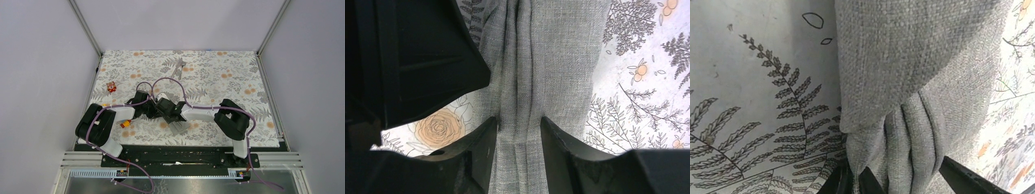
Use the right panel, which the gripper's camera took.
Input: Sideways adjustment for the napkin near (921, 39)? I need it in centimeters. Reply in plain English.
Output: Taken left-right from the claw, the napkin near (921, 39) is located 2.3 cm to the right.
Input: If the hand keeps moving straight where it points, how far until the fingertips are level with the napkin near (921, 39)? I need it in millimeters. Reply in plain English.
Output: The gripper's remaining advance to be level with the napkin near (921, 39) is 7 mm.
